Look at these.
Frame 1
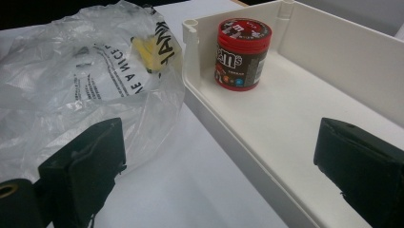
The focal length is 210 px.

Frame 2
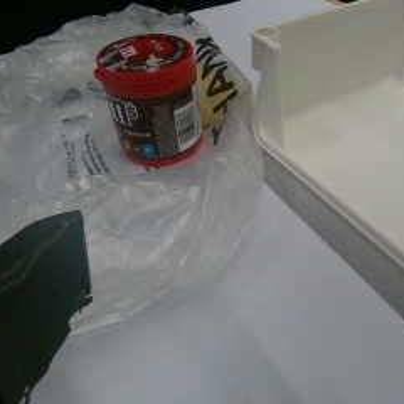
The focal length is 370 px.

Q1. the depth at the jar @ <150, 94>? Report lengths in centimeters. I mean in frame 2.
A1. approximately 22.7 cm

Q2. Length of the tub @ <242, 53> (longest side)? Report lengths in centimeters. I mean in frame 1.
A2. approximately 9.1 cm

